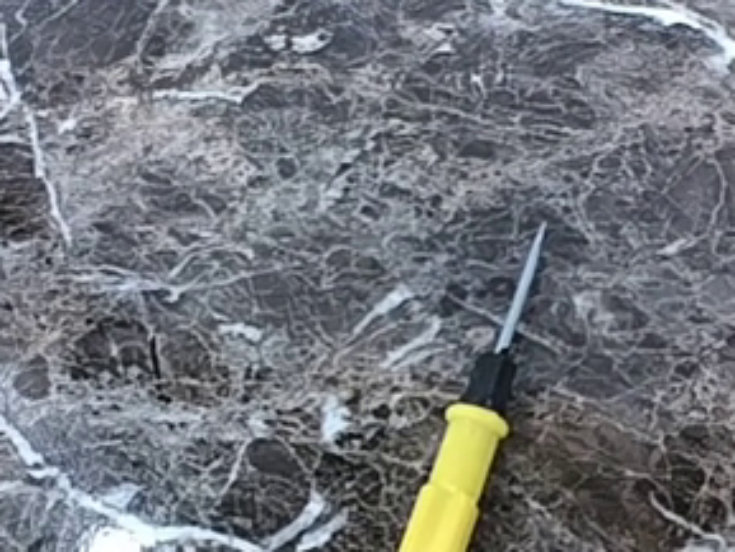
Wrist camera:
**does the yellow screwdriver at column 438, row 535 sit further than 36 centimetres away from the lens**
Nope

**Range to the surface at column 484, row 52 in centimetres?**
33.3

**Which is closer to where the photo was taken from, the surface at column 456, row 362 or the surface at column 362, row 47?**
surface at column 456, row 362

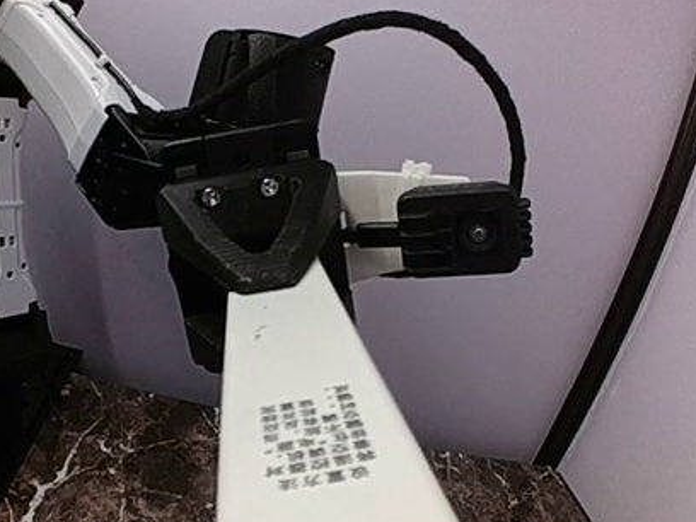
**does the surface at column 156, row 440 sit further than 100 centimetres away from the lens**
Nope

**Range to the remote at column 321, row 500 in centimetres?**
6.7

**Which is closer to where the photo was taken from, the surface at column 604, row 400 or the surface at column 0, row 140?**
surface at column 0, row 140

